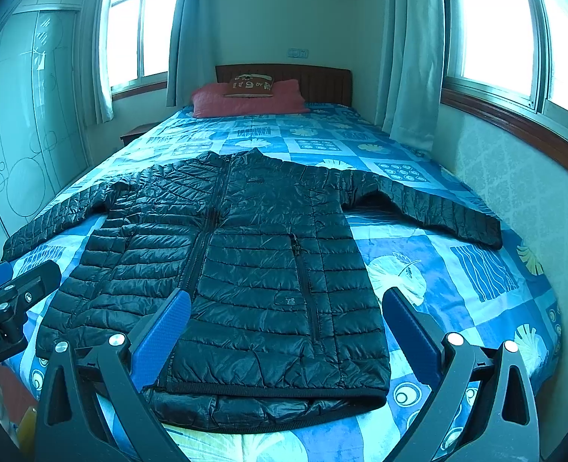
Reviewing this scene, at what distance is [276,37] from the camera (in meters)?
1.475

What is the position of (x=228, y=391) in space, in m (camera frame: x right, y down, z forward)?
(-0.051, 0.145, 0.169)

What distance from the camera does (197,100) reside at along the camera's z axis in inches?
58.22

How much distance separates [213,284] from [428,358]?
269mm

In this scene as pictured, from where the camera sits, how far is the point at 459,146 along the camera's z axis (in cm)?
64.8

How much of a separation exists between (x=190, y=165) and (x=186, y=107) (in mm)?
1450

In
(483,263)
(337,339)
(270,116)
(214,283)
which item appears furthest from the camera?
(270,116)

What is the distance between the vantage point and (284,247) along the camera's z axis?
14.83 inches

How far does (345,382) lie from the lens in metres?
0.187

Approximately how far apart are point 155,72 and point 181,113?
0.852 m

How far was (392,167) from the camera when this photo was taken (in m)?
0.725

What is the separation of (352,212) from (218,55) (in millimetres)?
1945

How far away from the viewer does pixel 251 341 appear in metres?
0.227

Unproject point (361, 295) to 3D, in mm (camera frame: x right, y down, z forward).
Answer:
(107, 90, 300)

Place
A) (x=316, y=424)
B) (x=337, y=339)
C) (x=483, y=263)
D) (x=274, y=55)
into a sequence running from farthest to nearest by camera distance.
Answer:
1. (x=274, y=55)
2. (x=483, y=263)
3. (x=337, y=339)
4. (x=316, y=424)

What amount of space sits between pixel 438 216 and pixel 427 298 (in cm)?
24.3

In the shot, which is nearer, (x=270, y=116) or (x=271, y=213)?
(x=271, y=213)

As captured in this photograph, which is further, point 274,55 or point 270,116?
point 274,55

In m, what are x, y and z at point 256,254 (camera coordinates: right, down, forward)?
(-0.043, 0.037, 0.359)

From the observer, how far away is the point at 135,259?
1.053 feet

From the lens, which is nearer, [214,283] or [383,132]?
[214,283]

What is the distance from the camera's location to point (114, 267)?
31.1 centimetres

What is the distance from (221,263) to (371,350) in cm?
23.5
